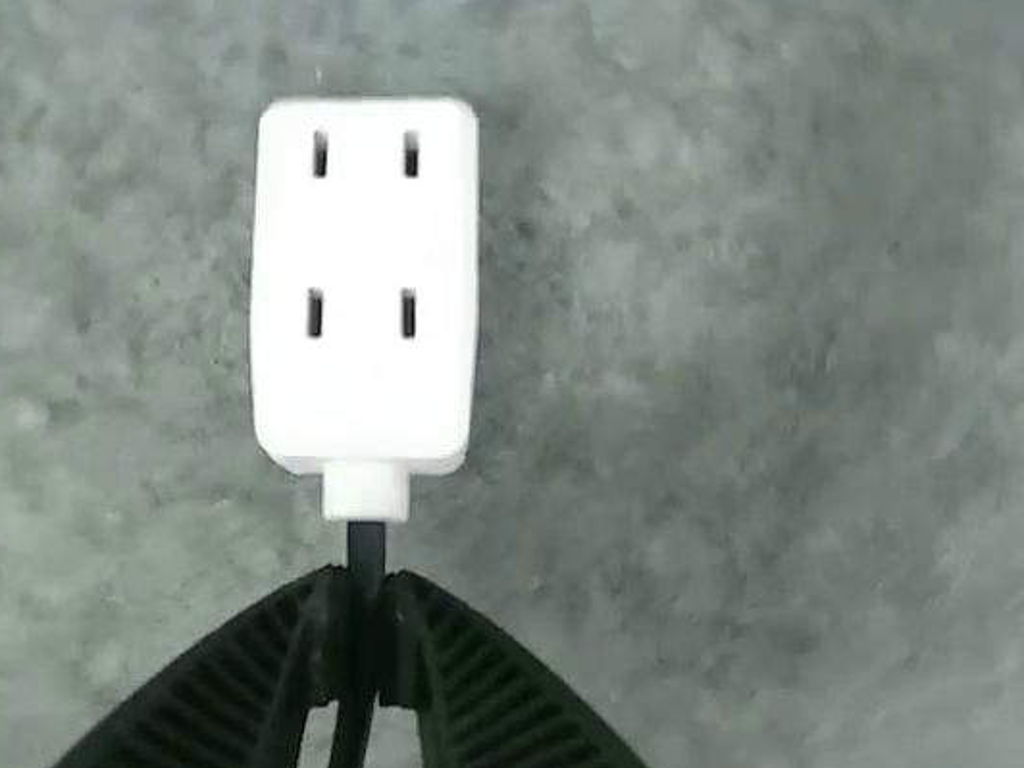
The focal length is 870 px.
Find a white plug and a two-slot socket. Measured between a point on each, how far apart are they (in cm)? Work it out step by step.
White plug: at (362, 281), depth ≈ 11.1 cm
Two-slot socket: at (320, 137), depth ≈ 11.3 cm
Gap across the image ≈ 2.0 cm
Depth gap = 11.3 − 11.1 = 0.2 cm
Total distance = √(gap across the image² + depth gap²) = √(2.0² + 0.2²) = 2.0 cm
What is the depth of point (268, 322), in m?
0.111
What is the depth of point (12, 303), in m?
0.129
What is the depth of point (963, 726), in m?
0.178
